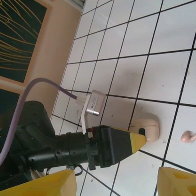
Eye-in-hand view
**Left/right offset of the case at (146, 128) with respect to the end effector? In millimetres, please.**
58 mm to the right

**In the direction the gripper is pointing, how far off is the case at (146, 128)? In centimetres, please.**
about 21.5 cm

